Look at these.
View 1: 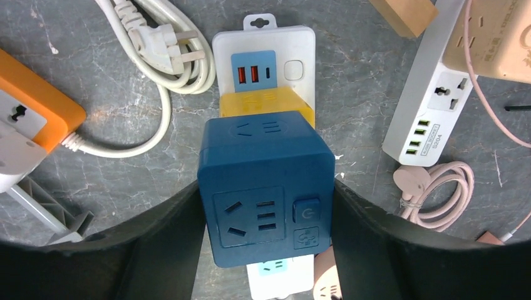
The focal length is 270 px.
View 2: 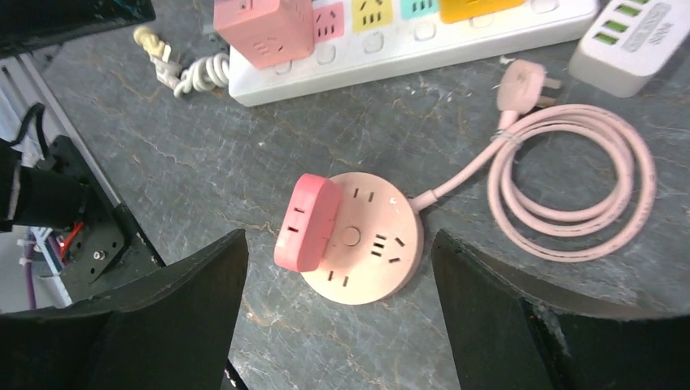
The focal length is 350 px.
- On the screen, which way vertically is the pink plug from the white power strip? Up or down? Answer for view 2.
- Down
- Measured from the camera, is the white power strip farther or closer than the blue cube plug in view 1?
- Farther
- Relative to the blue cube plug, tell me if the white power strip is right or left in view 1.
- Right
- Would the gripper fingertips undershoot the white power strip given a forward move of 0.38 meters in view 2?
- No
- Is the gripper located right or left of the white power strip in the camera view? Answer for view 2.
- Left
